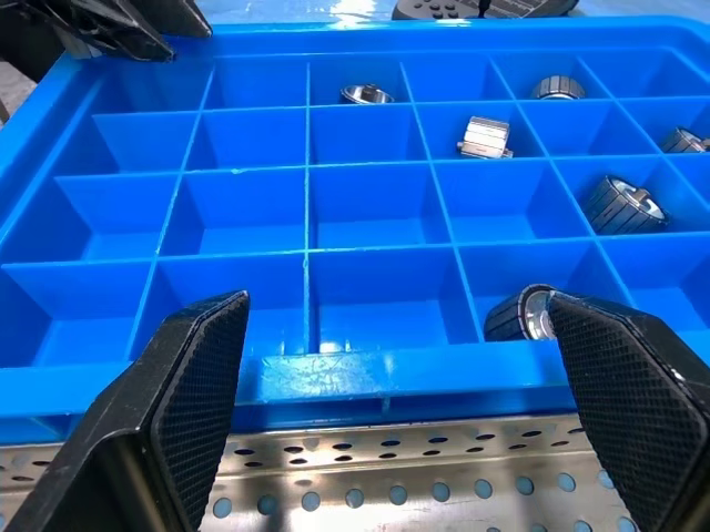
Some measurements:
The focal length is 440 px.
how far away is the surface at (140, 325) from the camera in this shot
Measure in millimetres. A rough figure will do.
Answer: 141 millimeters
Order the surface at (468, 268) and the surface at (651, 402) by distance to the camera: which is closest?
Answer: the surface at (651, 402)
What's the distance to the surface at (229, 188) from the camera position in millimetres? A rough figure will do.
Answer: 195 millimeters
Depth of the surface at (93, 324) from the viewer in millimetres? A rough figure will do.
Answer: 175 millimeters
What distance separates the surface at (402, 259) from the camera in millimetres? A rough figure will do.
Answer: 166 millimeters
What's the depth to the surface at (85, 274) in millimetres? A rough figure will do.
Answer: 156 millimeters
How far does the surface at (651, 402) sit from the surface at (402, 259) in millimetres? A rough figure will do.
Answer: 106 millimeters
